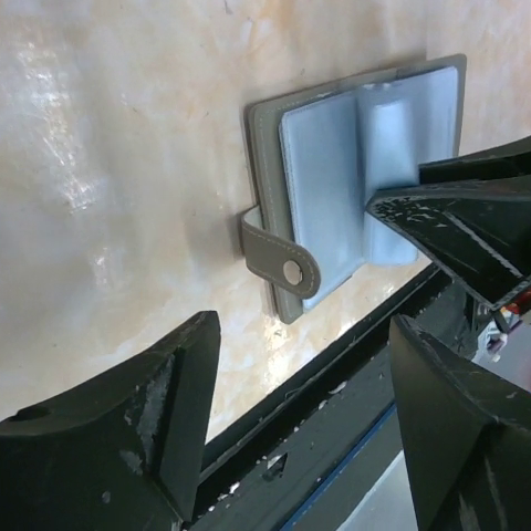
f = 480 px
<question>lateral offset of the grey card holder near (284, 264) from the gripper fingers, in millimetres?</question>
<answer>6 mm to the left.</answer>
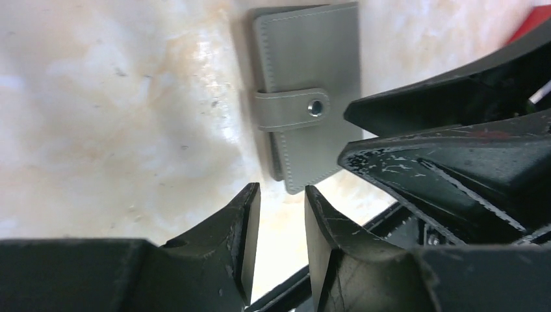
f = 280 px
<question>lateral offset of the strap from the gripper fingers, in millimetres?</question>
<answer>7 mm to the right.</answer>
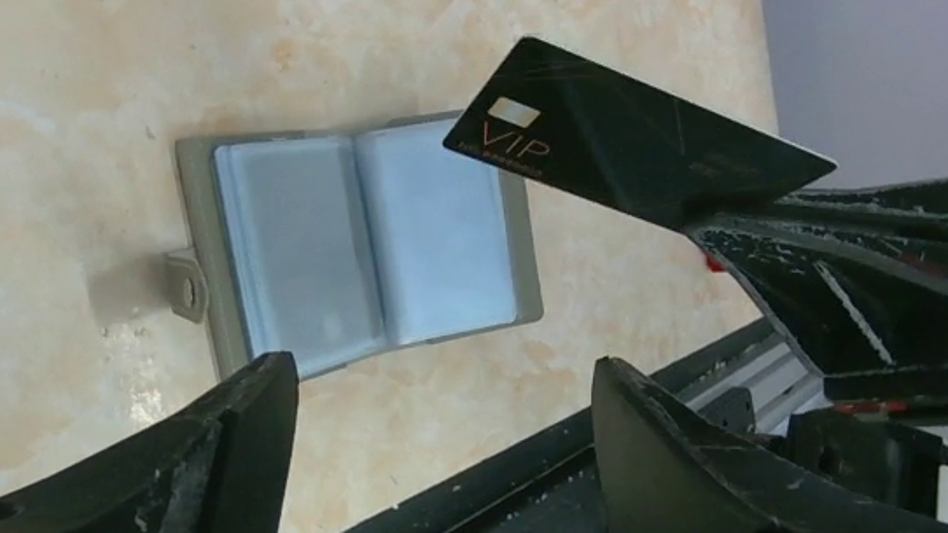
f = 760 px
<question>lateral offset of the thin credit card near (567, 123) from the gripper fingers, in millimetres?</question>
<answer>31 mm to the right.</answer>
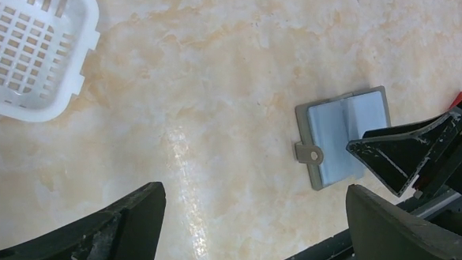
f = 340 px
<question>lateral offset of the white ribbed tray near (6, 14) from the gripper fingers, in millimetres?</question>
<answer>179 mm to the left.</answer>
